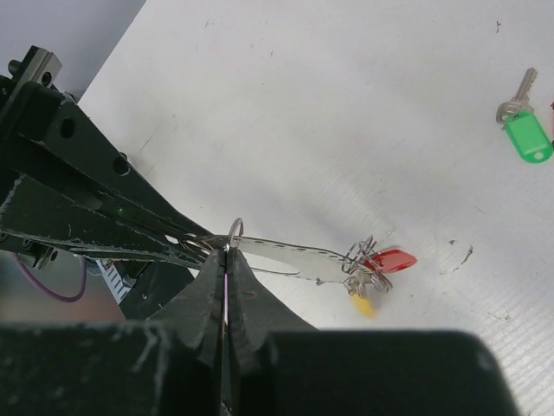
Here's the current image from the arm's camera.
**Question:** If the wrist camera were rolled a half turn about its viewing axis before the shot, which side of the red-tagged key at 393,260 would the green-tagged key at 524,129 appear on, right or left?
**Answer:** Left

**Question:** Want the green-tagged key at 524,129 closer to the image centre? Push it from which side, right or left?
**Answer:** Right

